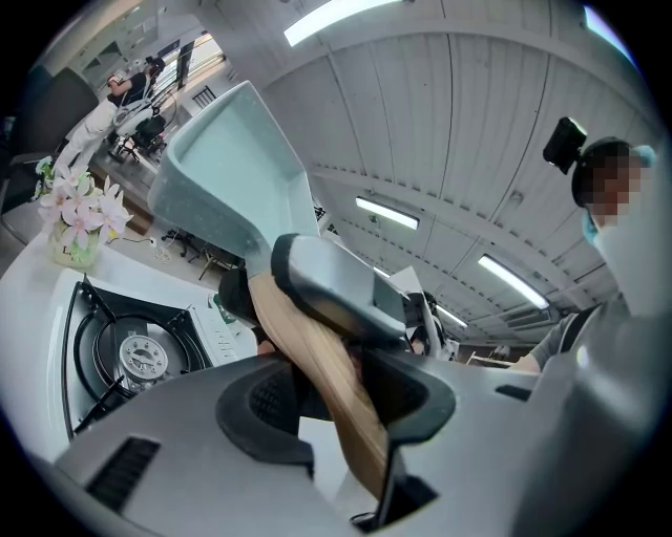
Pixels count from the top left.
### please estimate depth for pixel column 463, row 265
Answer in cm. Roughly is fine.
About 261 cm.

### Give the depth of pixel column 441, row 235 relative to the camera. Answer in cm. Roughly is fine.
About 245 cm.

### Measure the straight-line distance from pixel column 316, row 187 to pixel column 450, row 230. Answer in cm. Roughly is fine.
About 302 cm.

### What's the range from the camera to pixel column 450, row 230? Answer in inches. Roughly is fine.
About 86 in.

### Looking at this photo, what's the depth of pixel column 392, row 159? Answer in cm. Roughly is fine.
About 191 cm.

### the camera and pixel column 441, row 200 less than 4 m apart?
Yep.

